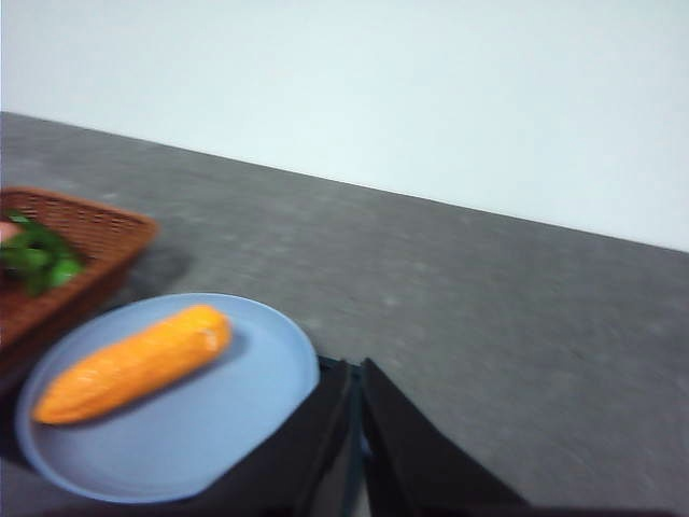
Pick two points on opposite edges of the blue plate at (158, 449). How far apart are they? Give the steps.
Actual size: about 19.8 cm
Opposite edges: (51, 480), (267, 306)
Size in the image = sqrt((267 - 51)^2 + (480 - 306)^2) = 277 px
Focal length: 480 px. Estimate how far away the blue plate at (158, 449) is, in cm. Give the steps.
Depth = focal length * actual size / size in the image = 480 * 19.8 / 277 = 34.3 cm
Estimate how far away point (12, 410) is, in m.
0.35
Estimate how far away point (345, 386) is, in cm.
10.3
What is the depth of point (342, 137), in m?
0.74
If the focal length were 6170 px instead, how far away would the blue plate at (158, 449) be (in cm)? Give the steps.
Depth = focal length * actual size / size in the image = 6170 * 19.8 / 277 = 441.0 cm
